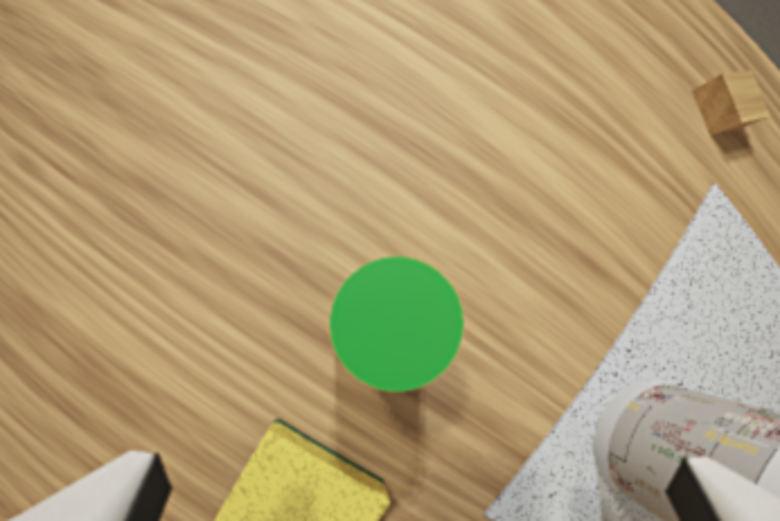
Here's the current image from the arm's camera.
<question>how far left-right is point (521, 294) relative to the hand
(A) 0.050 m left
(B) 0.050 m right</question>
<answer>(B)</answer>
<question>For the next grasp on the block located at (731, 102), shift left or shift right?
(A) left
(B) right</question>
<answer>(B)</answer>
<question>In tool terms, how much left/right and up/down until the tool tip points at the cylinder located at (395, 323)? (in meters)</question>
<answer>0.007 m left and 0.009 m up</answer>
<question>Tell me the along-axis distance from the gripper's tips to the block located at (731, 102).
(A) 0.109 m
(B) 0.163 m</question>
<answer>(B)</answer>
